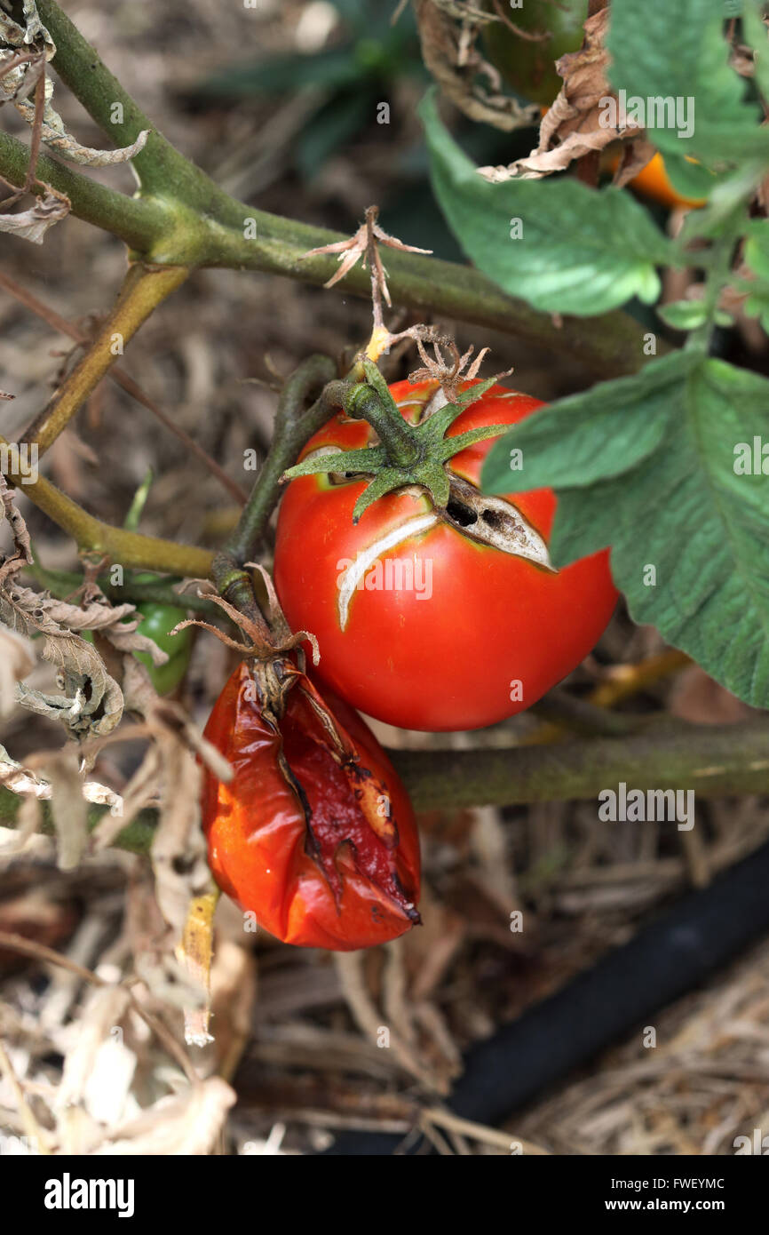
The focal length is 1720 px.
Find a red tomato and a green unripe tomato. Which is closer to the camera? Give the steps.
Red tomato: pixel (431, 589), depth ≈ 33.1 cm
Green unripe tomato: pixel (165, 642), depth ≈ 38.4 cm
Depths: 33.1 < 38.4
Answer: red tomato
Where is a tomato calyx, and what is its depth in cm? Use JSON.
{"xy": [398, 443], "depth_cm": 33.7}
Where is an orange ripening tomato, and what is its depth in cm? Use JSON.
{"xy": [309, 820], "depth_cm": 35.8}
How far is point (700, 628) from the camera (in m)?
0.316
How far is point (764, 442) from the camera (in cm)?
29.4
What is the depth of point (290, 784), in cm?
35.7
